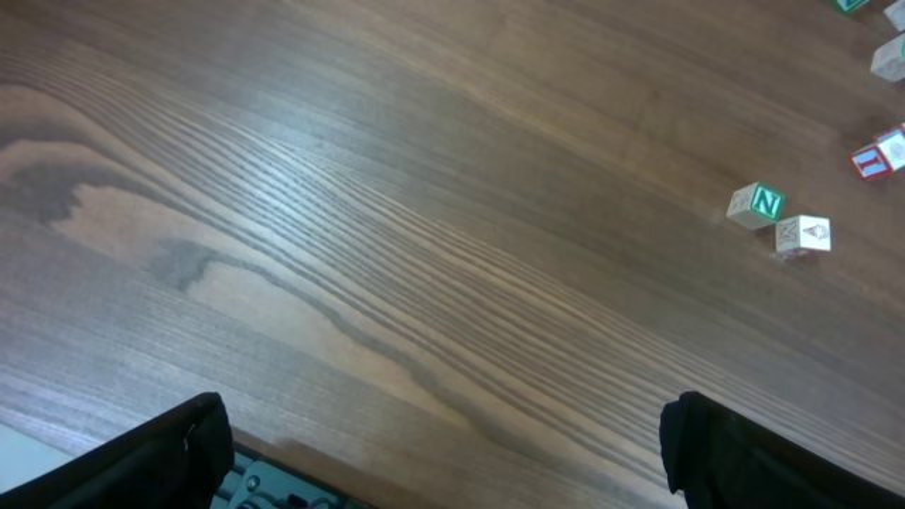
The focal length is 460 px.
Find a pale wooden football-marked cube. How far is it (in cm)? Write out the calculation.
Location: (755, 205)
Edges: (746, 227), (765, 187)
Apparent size = √((765 - 746)² + (227 - 187)²) = 44 px
Actual size ≈ 3.9 cm
Distance from the camera = focal length × actual size / apparent size = 460 × 3.9 / 44 = 40.8 cm
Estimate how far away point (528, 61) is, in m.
0.447
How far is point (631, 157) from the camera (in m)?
0.440
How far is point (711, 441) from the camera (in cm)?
8.3
